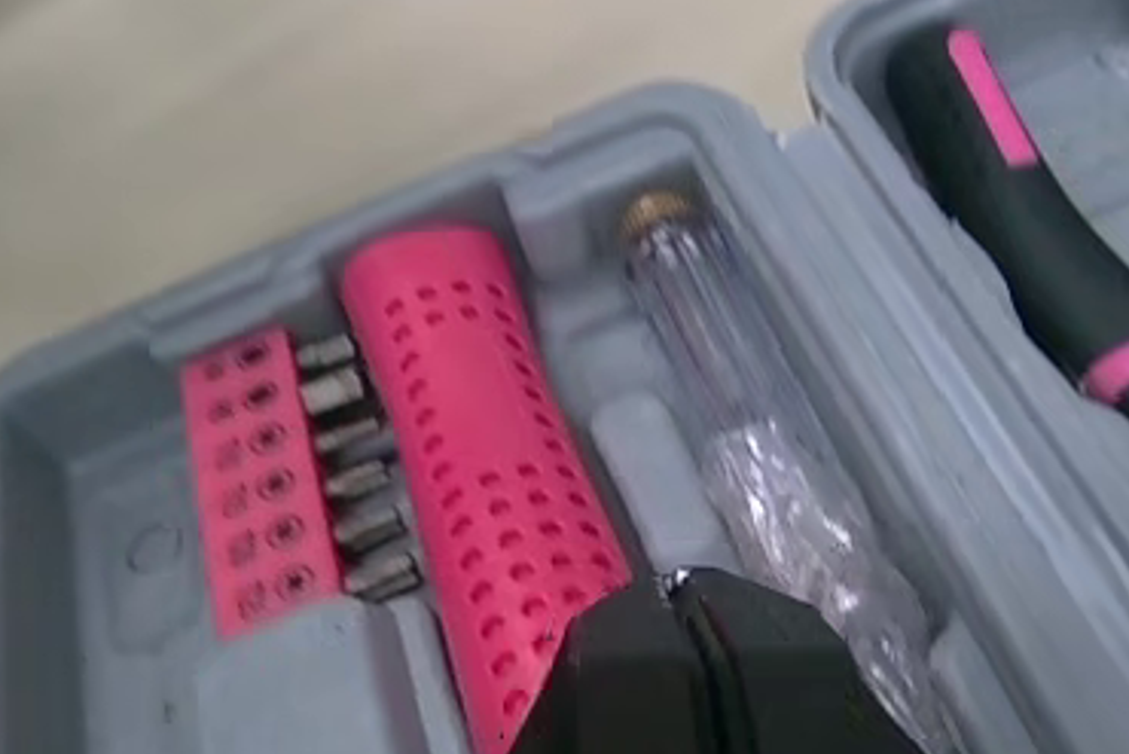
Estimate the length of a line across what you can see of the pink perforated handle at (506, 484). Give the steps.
True span ≈ 2.0 cm
Edge pixels: (417, 511), (581, 463)
Span in pixels = √((581 − 417)² + (511 − 463)²) = 171 px
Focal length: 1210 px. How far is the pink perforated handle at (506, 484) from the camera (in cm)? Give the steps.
Depth = focal length × true span / span in pixels = 1210 × 2.0 / 171 = 14.2 cm
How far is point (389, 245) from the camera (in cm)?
16.4
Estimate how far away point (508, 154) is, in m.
0.167
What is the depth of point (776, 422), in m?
0.138
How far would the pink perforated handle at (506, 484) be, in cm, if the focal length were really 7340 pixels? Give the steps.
Depth = focal length × true span / span in pixels = 7340 × 2.0 / 171 = 85.8 cm
